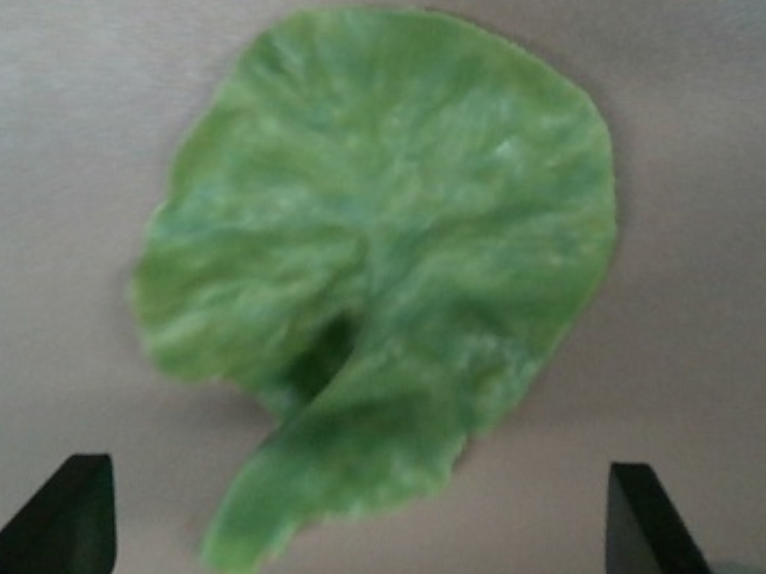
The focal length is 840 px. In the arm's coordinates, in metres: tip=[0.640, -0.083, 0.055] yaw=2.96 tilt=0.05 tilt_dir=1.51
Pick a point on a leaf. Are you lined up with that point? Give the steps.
Leaf: pixel (380, 236)
Spot straight below the gripper: (371, 414)
Offset right in the picture ≈ 0.003 m
Offset up in the picture ≈ 0.043 m
Picture right, in the arm's axes = (cos(yaw), sin(yaw)) = (cos(2.96), sin(2.96)) = (-0.984, 0.181)
Picture up, in the arm's axes = (-sin(yaw), cos(yaw)) = (-0.181, -0.984)
Move = offset right × picture right + offset up × picture up = 0.003 × (-0.984, 0.181) + 0.043 × (-0.181, -0.984) = (-0.011, -0.042) m
Goal = tip + move = (0.640, -0.083) + (-0.011, -0.042) = (0.629, -0.125) m
Length of the move = √((-0.011)² + (-0.042)²) = 0.043 m
Lined up (within 0.02 m)? 0.043 ≥ 0.02, so no
